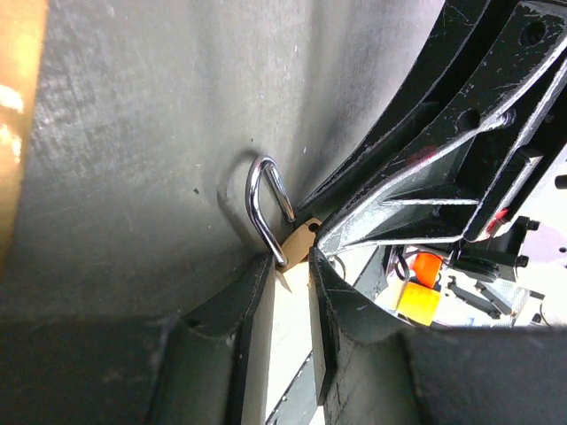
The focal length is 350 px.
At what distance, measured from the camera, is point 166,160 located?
0.09 metres

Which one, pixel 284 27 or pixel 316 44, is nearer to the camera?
pixel 284 27

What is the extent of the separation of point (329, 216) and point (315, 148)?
3.4 centimetres

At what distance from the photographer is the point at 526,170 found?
0.14 meters

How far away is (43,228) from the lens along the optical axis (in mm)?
65

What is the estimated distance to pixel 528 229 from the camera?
0.41 m

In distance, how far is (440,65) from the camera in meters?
0.14

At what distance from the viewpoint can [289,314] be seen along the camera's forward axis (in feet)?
0.68

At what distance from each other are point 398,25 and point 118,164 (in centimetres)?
19.5

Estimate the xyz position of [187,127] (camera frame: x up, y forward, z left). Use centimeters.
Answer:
(2.2, 8.9, 2.6)

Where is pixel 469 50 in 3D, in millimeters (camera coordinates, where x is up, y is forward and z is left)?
(65, 137, -72)

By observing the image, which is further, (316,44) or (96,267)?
(316,44)

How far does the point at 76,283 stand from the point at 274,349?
0.488 feet

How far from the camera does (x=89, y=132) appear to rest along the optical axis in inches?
2.64

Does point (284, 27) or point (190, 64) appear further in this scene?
point (284, 27)

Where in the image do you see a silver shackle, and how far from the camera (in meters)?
(266,205), 0.138 meters

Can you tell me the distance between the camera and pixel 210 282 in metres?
0.12
